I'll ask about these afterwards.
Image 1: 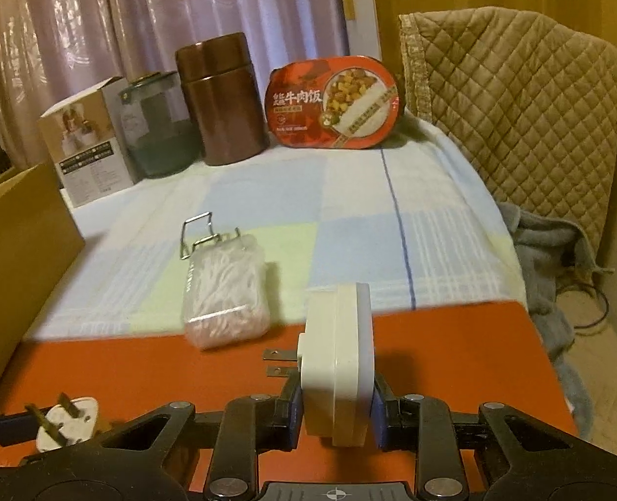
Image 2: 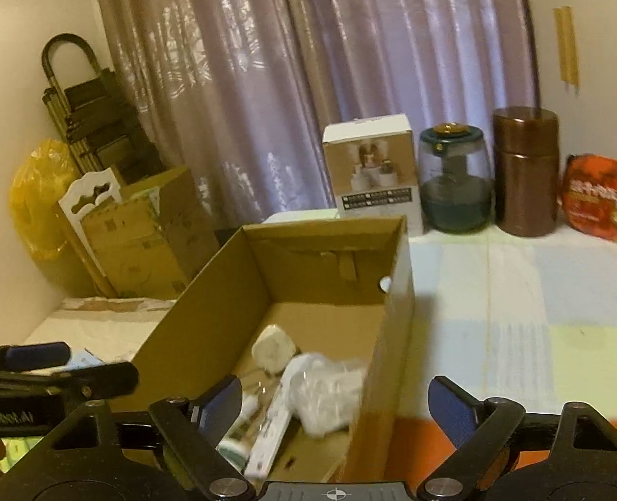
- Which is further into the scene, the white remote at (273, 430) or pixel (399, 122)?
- Pixel (399, 122) is more distant.
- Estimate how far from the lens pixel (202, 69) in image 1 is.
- 47.1 cm or so.
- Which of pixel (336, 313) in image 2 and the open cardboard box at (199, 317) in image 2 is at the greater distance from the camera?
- That would be pixel (336, 313) in image 2.
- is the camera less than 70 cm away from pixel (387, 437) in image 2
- Yes.
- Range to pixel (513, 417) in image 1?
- 7.3 cm from the camera.
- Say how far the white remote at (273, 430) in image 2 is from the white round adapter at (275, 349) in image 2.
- Somewhere around 10.3 cm.
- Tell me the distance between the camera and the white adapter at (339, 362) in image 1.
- Around 11.8 cm.
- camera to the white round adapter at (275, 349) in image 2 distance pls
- I'd estimate 40.7 cm.
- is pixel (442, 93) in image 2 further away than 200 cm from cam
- No.
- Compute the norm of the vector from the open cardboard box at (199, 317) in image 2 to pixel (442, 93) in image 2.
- ~126.7 cm
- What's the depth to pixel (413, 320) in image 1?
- It's 23.2 cm away.
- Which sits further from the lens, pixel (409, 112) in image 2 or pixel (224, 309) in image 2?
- Farther: pixel (409, 112) in image 2
